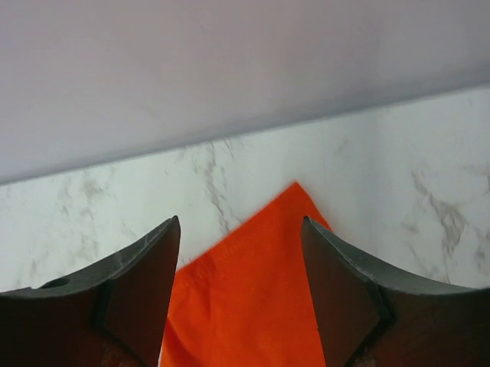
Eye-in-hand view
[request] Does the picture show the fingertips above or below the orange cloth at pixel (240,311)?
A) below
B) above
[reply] B
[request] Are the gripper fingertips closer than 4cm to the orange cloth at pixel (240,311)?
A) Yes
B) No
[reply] B
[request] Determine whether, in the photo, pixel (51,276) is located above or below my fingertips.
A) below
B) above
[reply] A
